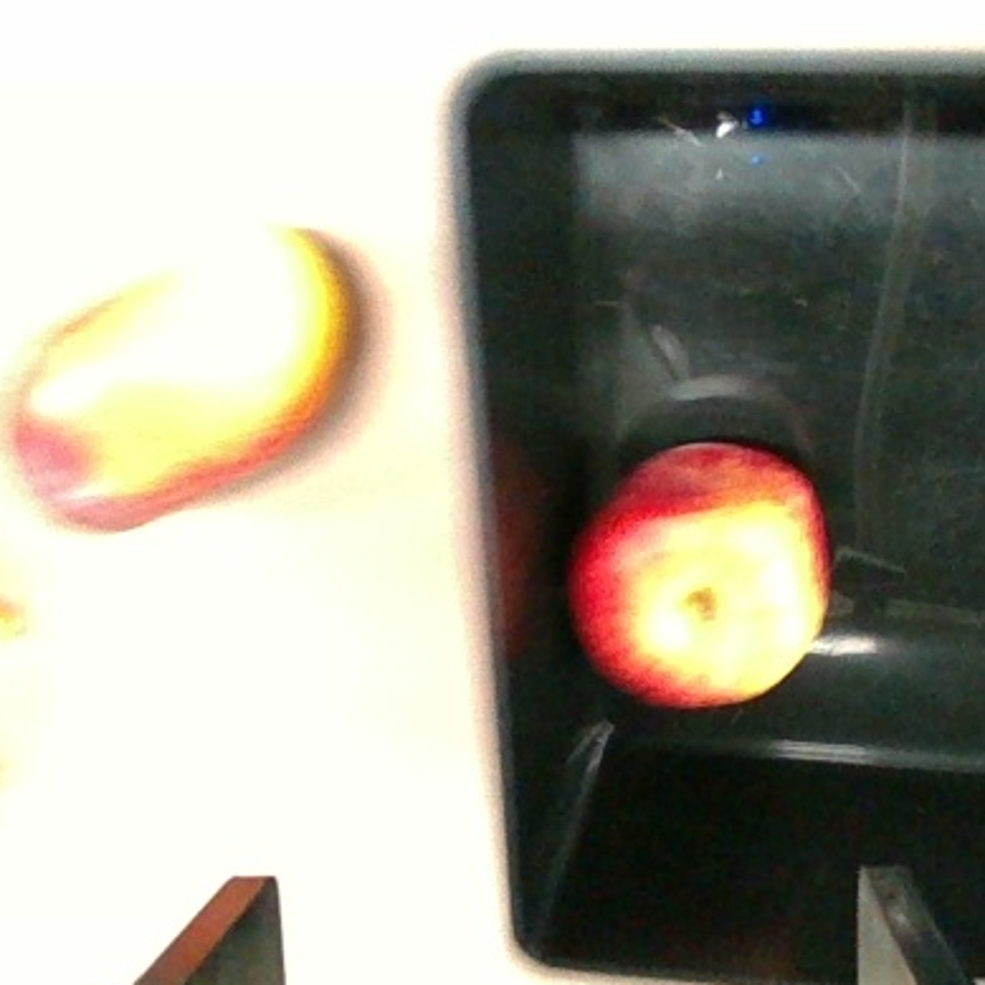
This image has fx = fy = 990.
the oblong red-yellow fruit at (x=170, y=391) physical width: 5.8 cm.
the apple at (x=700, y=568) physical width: 7.4 cm.
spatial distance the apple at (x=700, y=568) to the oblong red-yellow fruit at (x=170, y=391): 15.3 cm.
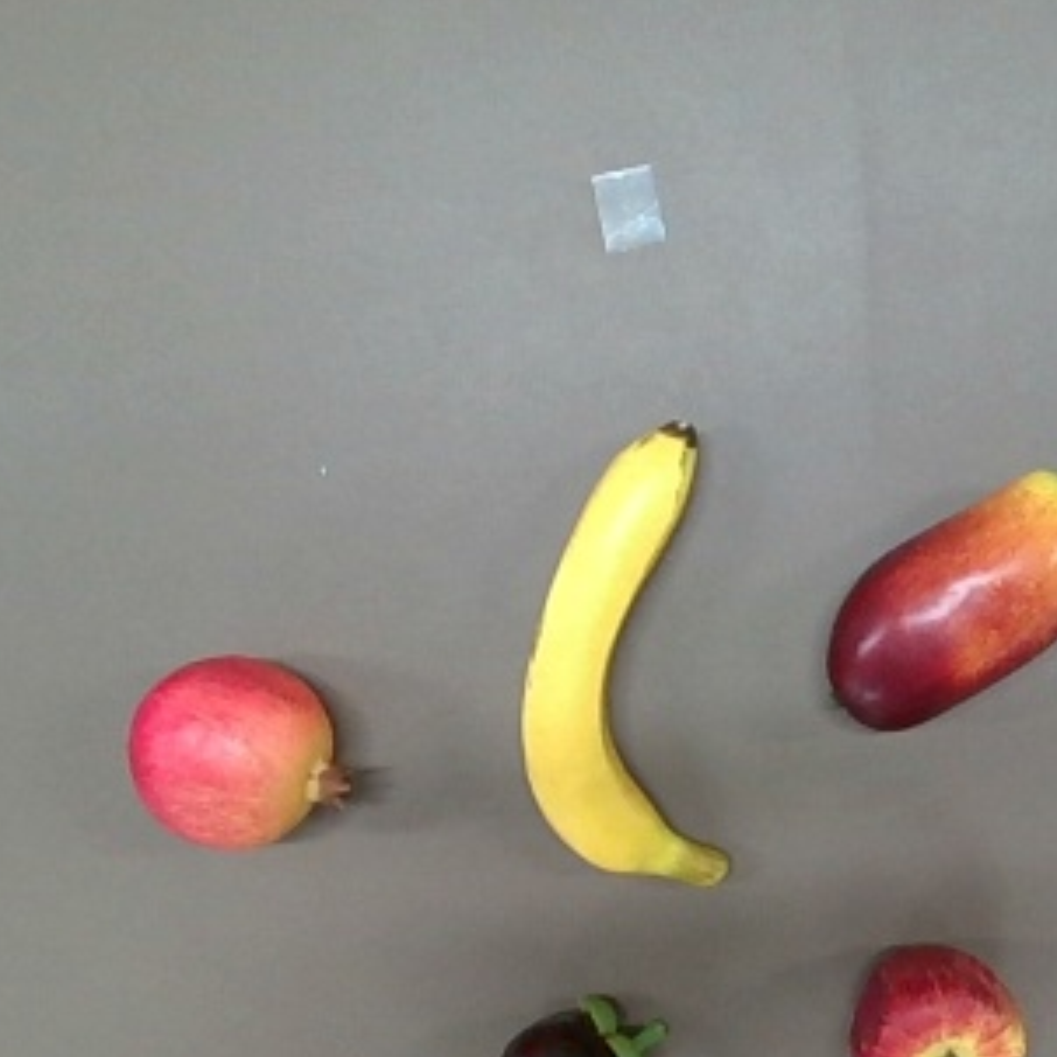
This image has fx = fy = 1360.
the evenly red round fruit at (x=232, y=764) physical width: 7.8 cm.
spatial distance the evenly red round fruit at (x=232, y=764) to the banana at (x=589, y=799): 13.8 cm.
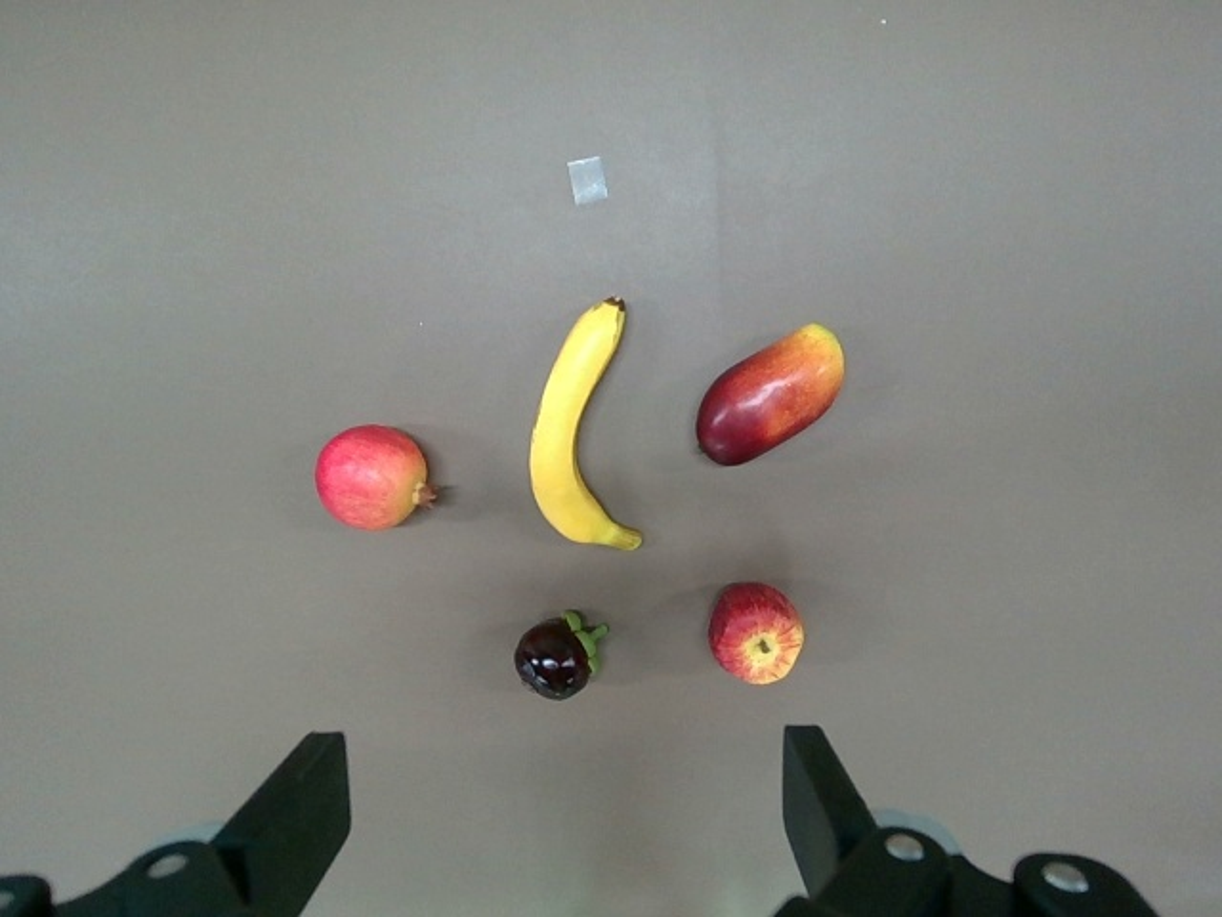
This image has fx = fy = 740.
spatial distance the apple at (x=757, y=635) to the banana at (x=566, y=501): 16.9 cm.
